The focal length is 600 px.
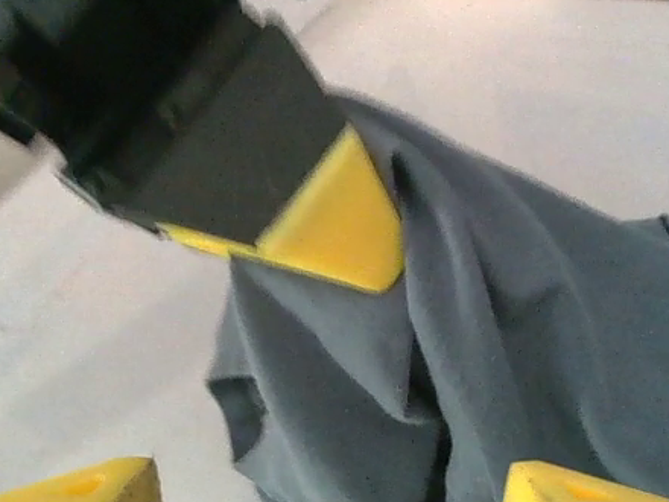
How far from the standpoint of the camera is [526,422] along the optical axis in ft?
0.531

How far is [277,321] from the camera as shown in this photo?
171mm

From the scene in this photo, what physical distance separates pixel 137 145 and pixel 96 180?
1.3 centimetres

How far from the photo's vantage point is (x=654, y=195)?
16.03 inches

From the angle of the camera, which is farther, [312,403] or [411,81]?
[411,81]

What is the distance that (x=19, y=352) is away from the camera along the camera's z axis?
0.496m

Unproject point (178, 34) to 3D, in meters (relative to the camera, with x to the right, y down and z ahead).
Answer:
(-0.037, -0.051, 0.142)

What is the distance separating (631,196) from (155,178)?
14.47 inches

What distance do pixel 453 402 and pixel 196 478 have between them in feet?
0.875

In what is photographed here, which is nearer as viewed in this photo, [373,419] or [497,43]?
[373,419]

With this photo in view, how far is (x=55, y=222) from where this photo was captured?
600 millimetres

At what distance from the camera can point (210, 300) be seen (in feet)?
1.535

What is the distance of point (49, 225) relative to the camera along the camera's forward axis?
601mm

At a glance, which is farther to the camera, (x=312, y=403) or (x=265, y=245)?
(x=312, y=403)

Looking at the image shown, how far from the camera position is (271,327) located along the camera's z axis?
0.171m

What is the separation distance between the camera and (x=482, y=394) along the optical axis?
155 millimetres

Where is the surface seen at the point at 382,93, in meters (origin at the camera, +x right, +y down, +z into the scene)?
(0.045, -0.148, 0.571)

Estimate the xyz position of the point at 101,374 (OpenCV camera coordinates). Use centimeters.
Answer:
(-18.0, 9.6, 45.2)

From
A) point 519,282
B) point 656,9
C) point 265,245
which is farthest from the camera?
point 656,9

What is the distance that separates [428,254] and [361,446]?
0.077 metres

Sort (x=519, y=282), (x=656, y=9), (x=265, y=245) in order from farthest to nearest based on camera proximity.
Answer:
(x=656, y=9) → (x=519, y=282) → (x=265, y=245)

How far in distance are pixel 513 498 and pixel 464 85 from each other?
495 millimetres

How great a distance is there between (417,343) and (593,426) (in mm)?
55
